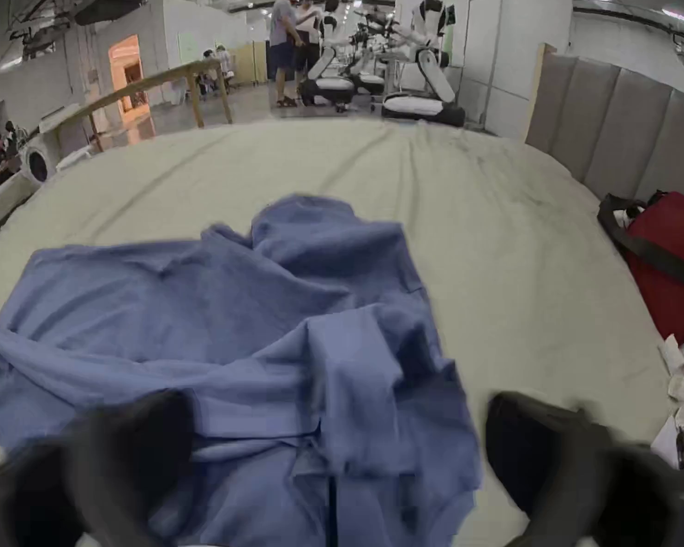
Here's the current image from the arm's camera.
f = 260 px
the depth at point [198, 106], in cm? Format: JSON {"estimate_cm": 129.8}
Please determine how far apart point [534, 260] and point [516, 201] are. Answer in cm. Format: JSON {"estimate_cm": 15.1}
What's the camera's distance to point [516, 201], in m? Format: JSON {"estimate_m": 0.357}
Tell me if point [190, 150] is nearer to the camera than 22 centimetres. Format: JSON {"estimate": false}
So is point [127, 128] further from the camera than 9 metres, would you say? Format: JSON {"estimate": false}
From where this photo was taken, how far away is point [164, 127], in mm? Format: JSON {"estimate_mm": 3363}
